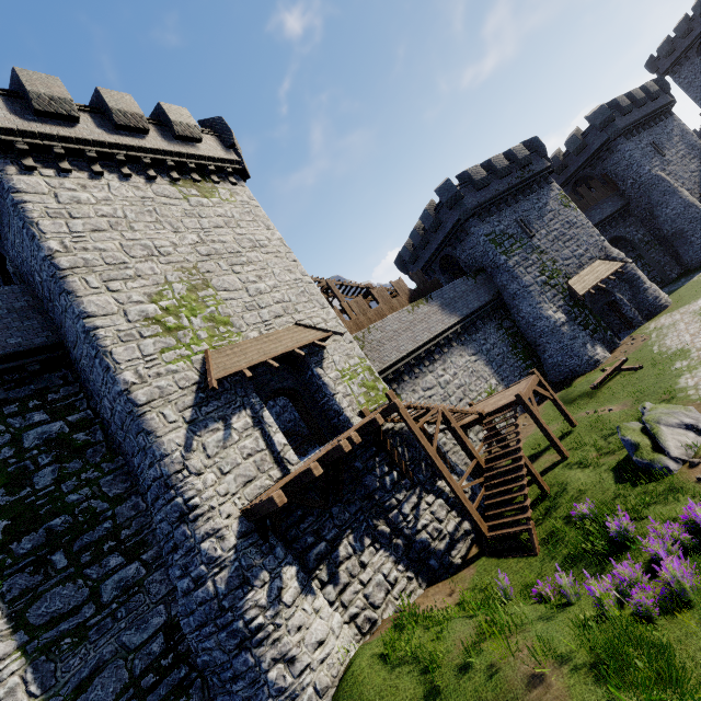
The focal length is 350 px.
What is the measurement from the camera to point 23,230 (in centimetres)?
1099

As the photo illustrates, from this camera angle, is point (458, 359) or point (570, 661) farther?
point (458, 359)

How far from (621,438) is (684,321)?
50.5 ft

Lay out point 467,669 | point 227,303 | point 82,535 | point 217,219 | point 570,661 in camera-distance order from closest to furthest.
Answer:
point 570,661
point 467,669
point 82,535
point 227,303
point 217,219

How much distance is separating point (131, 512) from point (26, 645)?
134 inches

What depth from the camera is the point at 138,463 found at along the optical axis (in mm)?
10070

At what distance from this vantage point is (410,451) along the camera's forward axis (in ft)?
49.2

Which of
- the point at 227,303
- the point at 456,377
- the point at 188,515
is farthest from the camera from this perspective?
the point at 456,377

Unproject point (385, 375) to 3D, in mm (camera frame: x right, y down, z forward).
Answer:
(1936, 1383, 19672)

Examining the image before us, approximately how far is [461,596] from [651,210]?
131ft

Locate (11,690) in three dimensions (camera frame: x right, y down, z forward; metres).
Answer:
(-7.81, 7.84, 8.08)

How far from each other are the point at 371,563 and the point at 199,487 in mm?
6161

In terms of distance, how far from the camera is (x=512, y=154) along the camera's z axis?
28.3 m

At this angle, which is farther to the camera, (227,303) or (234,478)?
(227,303)

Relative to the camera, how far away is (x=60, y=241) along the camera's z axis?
36.3 feet

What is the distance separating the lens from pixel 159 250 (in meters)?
13.1

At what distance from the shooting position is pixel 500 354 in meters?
24.9

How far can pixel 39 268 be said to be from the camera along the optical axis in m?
11.1

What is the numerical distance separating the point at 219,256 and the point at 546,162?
2866 cm

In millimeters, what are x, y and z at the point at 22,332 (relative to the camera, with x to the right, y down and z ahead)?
(-10661, -587, 11391)

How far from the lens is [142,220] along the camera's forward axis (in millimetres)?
13328

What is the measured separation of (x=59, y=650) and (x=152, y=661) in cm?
228

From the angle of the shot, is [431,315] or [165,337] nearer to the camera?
[165,337]
